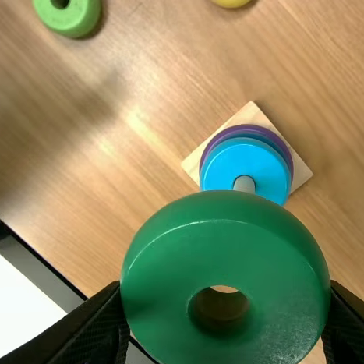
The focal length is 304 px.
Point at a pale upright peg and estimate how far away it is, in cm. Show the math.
Location: (244, 184)
Opposite edges: (233, 181), (255, 185)
Apparent span = √((255 - 233)² + (185 - 181)²) = 22 px
True span ≈ 1.4 cm
Depth = focal length × true span / apparent span = 304 × 1.4 / 22 = 19.3 cm
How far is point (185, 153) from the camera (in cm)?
28.4
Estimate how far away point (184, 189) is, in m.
0.293
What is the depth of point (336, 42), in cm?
25.1
